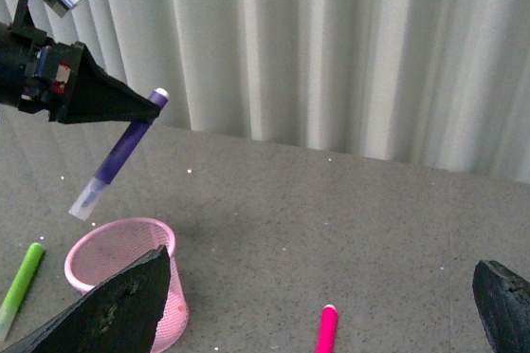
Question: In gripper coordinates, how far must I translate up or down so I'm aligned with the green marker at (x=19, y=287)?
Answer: down 235 millimetres

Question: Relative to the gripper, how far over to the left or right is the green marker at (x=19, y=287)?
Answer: left 307 millimetres

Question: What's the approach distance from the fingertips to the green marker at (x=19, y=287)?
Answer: 220 millimetres

